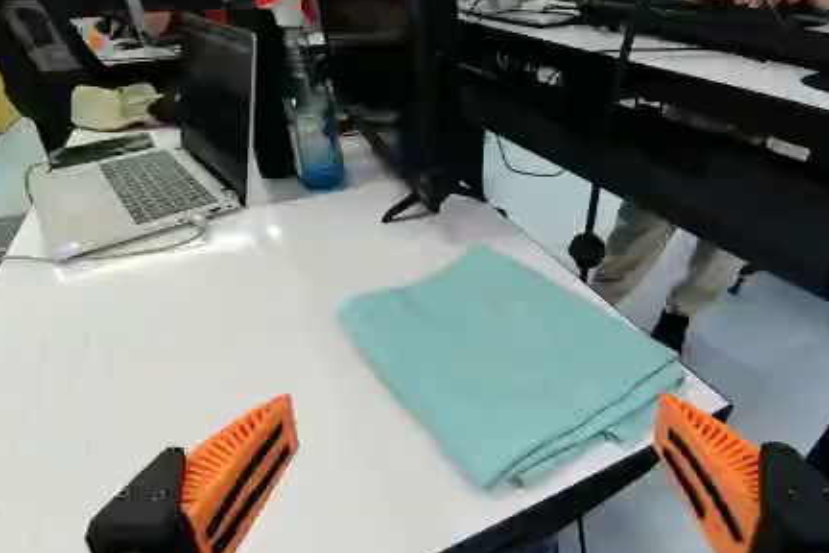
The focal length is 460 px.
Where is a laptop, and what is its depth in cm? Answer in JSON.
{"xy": [125, 198], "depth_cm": 64.8}
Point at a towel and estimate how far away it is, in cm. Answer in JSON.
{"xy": [521, 373], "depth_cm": 37.9}
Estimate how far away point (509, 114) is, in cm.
77.1
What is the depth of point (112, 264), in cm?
53.4
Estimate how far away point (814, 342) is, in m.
1.543
